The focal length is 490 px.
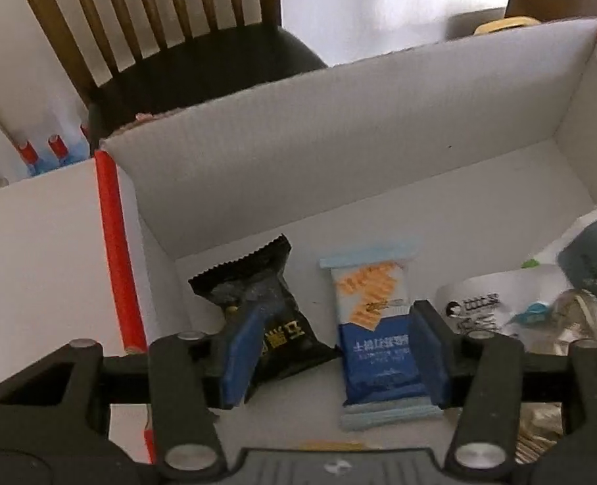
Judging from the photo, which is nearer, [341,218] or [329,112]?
[329,112]

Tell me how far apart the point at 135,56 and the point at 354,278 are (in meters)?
0.76

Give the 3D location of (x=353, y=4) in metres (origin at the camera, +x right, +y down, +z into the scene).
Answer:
(0.114, -0.516, 0.964)

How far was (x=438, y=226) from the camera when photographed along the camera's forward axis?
286mm

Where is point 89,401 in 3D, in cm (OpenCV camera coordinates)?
(-3.6, 2.8, 7.5)

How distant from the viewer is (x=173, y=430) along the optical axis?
0.07 metres

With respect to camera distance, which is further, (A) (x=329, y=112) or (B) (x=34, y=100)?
(B) (x=34, y=100)

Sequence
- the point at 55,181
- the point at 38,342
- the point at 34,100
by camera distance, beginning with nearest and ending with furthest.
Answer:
the point at 38,342 < the point at 55,181 < the point at 34,100

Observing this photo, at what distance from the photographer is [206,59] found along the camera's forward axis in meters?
0.84

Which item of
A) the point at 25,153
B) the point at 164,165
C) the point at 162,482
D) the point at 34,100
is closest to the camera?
the point at 162,482

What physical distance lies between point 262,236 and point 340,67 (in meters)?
0.12

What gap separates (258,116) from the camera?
0.21 m

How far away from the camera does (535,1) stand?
4.880 feet

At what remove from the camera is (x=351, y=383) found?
235 mm

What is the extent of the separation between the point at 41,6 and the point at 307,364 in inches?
28.22

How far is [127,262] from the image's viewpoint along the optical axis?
0.18 metres

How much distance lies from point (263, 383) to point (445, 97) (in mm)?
176

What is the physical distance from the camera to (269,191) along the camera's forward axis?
25.6cm

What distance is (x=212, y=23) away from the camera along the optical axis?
33.29 inches

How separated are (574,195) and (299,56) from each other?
654 mm

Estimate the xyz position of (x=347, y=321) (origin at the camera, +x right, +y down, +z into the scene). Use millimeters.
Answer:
(25, 41, 247)

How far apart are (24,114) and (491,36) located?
3.504 ft

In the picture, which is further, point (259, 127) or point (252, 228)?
point (252, 228)
